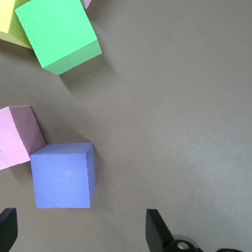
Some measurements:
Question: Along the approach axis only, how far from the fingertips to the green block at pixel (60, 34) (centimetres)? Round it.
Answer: 6 cm

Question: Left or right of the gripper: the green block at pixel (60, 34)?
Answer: Left

